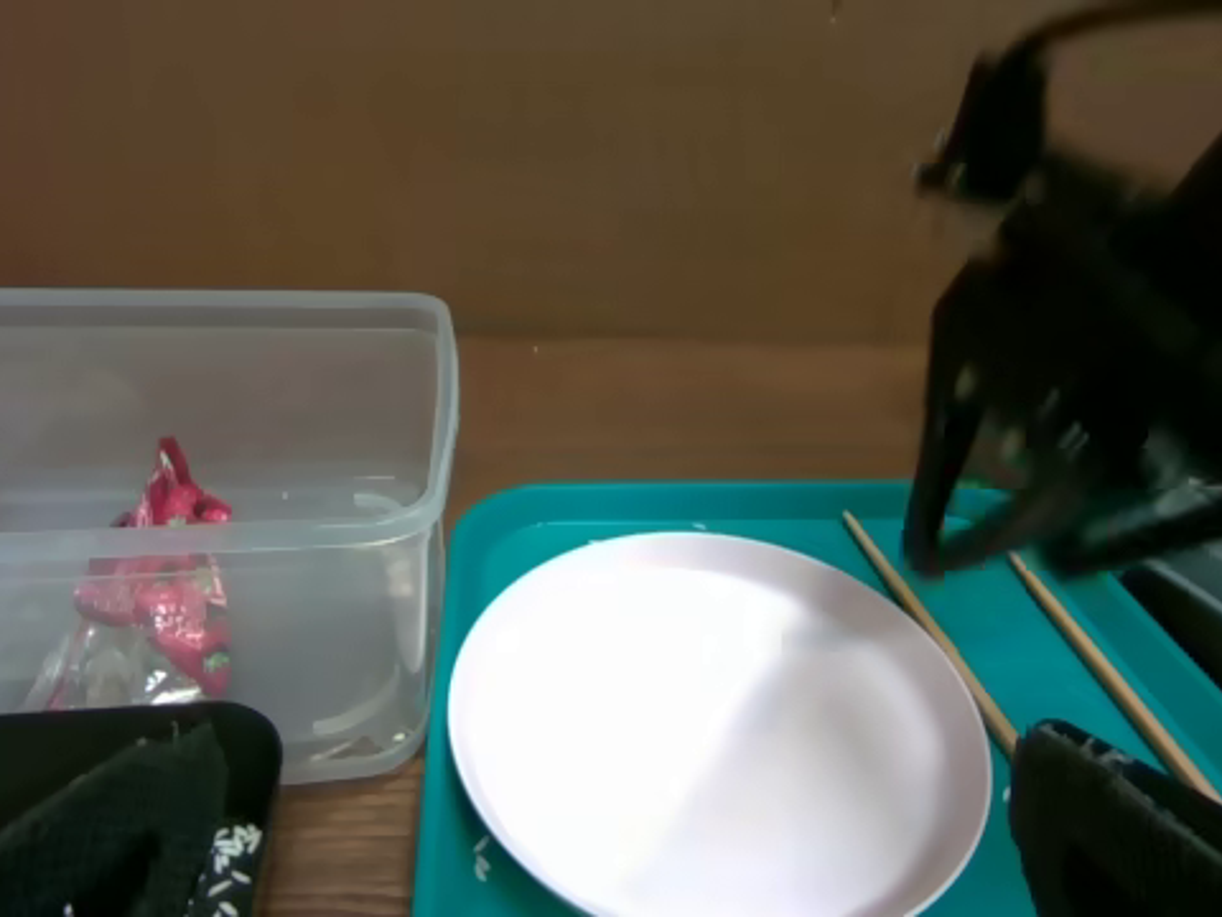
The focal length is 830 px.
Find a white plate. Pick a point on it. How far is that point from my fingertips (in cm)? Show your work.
Where the fingertips would meet: pixel (613, 755), depth ≈ 9.5 cm
White plate: pixel (724, 755), depth ≈ 29.1 cm
Ahead = object depth - fingertip depth = 29.1 - 9.5 = 19.6 cm
Right of the fingertips ≈ 3.7 cm
Down from the fingertips ≈ 6.9 cm
Total distance = sqrt(ahead^2 + right^2 + down^2) = sqrt(19.6^2 + 3.7^2 + 6.9^2) = 21.1 cm
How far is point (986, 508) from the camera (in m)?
0.43
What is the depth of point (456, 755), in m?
0.26
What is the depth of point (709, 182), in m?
0.57
